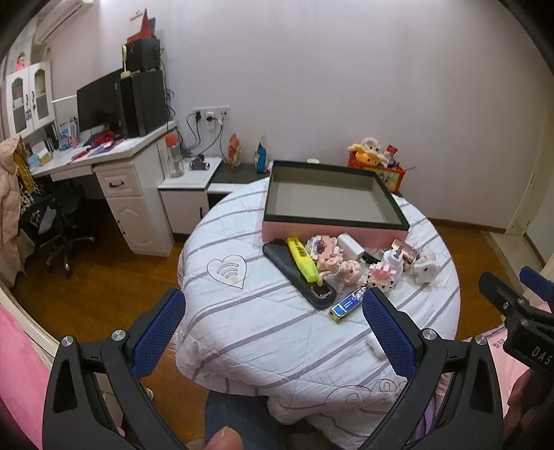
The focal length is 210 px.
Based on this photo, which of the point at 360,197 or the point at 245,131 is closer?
the point at 360,197

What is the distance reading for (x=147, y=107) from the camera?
87.3 centimetres

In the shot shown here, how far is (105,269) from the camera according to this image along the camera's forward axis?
1122 mm

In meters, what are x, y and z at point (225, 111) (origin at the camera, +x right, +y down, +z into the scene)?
(-0.280, -0.709, 1.146)

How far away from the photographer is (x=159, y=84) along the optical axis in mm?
912

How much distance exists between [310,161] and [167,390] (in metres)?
1.44

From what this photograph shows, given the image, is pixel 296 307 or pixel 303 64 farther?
pixel 303 64

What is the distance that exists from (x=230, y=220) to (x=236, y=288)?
0.16 metres

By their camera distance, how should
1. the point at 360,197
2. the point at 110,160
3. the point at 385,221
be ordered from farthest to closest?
the point at 110,160 > the point at 360,197 > the point at 385,221

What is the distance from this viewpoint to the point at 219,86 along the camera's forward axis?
1.05 metres

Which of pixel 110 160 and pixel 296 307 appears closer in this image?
pixel 296 307

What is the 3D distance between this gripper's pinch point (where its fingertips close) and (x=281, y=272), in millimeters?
205

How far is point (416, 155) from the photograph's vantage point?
3.997ft

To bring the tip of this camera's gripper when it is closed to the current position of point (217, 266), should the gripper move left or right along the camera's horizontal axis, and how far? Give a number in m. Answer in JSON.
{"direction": "left", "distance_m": 0.087}

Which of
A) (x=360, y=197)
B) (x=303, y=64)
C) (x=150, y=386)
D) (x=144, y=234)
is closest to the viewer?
(x=360, y=197)

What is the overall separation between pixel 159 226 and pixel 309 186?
96.1 centimetres

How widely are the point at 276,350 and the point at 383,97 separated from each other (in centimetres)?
140.8

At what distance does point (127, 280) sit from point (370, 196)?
1.36 meters

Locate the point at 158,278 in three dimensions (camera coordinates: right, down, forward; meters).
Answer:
(-0.681, 0.306, 1.125)

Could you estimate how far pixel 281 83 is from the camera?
103.1cm

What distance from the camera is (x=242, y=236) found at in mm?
390

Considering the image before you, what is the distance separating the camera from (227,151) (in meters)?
1.32

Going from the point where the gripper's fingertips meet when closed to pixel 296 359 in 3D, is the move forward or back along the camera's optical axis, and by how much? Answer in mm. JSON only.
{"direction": "forward", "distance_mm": 95}

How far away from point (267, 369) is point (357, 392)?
0.12 m

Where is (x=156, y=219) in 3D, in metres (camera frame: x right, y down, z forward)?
(-0.654, -0.048, 1.090)

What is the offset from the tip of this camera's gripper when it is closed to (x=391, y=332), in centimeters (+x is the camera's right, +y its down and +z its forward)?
(5.1, 1.0, -5.8)

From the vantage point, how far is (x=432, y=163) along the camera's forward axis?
48.64 inches
